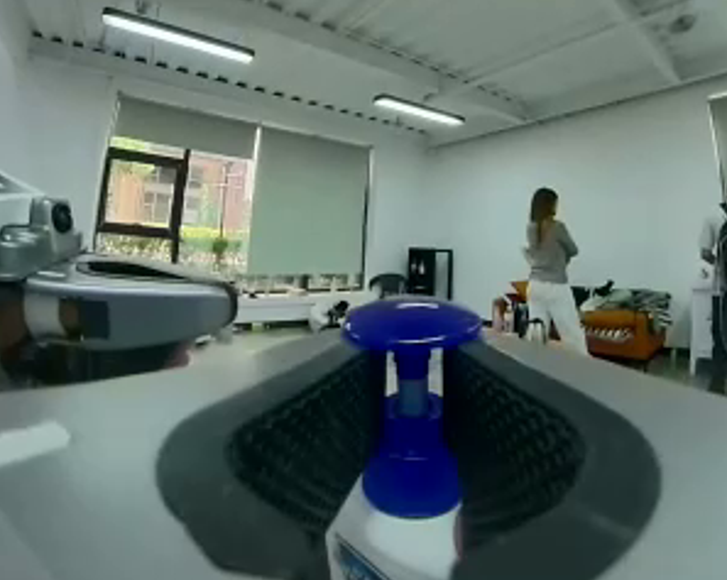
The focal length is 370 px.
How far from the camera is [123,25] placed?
2.001 meters

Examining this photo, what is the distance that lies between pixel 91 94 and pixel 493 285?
17.949 feet

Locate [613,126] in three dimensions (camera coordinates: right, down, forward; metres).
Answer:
(2.790, -1.654, 3.256)

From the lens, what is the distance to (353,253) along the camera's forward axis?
5.598 m

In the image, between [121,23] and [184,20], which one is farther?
[184,20]

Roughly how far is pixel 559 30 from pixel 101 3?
395.0 centimetres

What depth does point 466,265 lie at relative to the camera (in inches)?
208.90

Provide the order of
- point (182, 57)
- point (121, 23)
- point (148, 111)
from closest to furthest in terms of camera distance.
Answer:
point (121, 23) → point (182, 57) → point (148, 111)

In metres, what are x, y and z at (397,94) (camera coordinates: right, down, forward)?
(0.370, -2.297, 3.962)

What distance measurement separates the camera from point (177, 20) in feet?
8.158

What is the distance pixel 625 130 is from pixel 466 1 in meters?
2.513

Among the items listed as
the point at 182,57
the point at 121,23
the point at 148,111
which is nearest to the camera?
the point at 121,23

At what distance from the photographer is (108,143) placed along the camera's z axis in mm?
3690

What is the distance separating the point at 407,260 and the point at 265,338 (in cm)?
244.2

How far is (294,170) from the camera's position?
4.861 m

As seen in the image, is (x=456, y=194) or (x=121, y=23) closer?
(x=121, y=23)

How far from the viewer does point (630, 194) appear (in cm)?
327.1

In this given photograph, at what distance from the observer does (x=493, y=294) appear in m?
4.941

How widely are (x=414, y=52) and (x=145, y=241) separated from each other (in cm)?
371.7

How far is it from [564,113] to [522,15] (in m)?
1.903

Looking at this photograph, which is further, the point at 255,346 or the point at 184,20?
the point at 255,346

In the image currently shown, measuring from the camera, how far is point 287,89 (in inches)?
159.47

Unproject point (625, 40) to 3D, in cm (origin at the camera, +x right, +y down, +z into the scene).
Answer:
(222.5, -195.4, 213.2)
